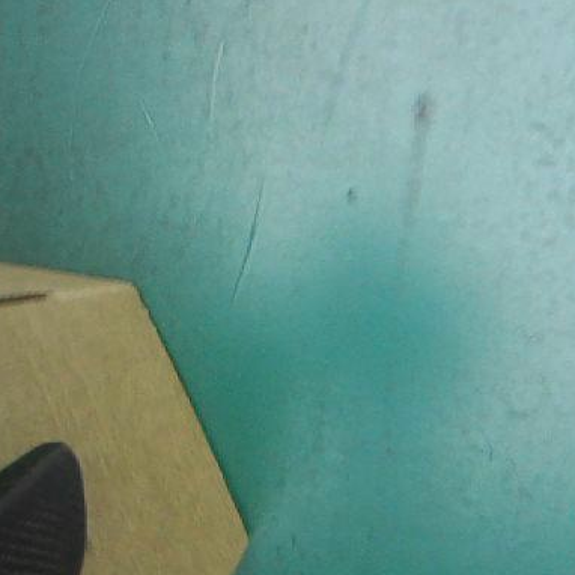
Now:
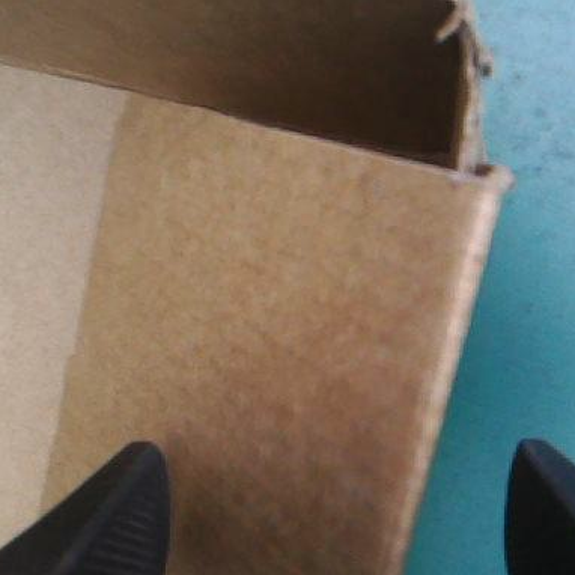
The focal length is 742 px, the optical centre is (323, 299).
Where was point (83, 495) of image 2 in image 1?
on the gripper
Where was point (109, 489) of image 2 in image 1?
on the gripper
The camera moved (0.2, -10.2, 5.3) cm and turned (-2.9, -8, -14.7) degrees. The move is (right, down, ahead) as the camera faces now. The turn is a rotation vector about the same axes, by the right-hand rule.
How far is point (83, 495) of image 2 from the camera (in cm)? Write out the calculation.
In image 1: it moves with the camera, so can't triangulate
Estimated depth ≈ 9.9 cm
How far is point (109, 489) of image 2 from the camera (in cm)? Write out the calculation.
In image 1: it moves with the camera, so can't triangulate
Estimated depth ≈ 10.0 cm
